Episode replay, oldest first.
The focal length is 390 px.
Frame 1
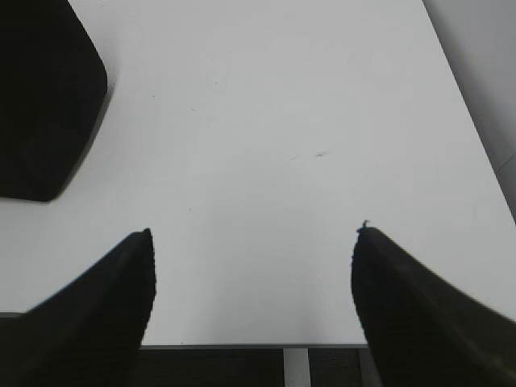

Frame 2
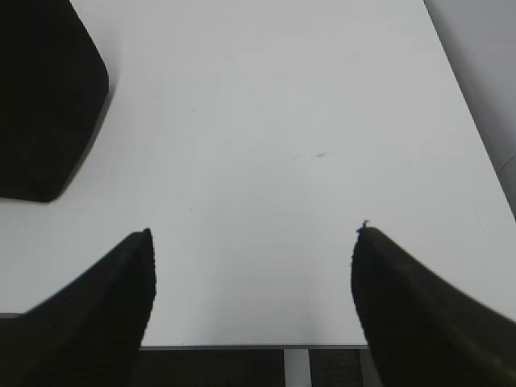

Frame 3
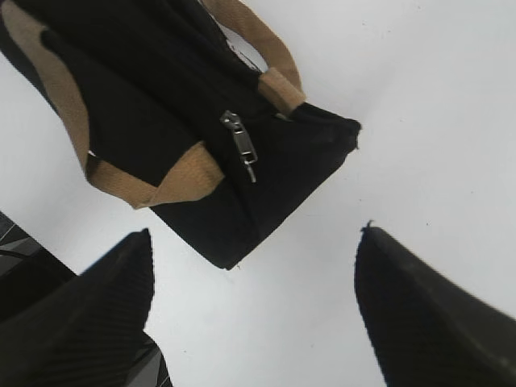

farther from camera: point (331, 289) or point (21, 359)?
Point (331, 289).
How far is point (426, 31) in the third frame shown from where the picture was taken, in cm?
Approximately 39.3 centimeters.
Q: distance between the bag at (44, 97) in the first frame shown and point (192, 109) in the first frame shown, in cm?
Approximately 14.0 centimeters.
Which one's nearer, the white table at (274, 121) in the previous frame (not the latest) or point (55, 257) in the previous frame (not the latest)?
Point (55, 257) in the previous frame (not the latest).
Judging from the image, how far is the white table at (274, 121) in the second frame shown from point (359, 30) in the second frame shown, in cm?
Approximately 18.2 centimeters.
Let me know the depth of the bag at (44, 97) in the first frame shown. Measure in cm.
Approximately 30.9 centimeters.
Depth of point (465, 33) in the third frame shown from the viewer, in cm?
Approximately 39.3 centimeters.
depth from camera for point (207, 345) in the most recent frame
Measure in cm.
Approximately 37.7 centimeters.
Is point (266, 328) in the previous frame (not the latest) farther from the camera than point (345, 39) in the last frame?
No.
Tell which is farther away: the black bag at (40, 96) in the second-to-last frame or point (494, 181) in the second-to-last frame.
Point (494, 181) in the second-to-last frame.
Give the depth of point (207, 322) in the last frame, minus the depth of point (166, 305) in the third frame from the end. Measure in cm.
7.3 centimeters.
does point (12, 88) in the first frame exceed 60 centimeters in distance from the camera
No.
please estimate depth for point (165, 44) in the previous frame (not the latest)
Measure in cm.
Approximately 45.7 centimeters.
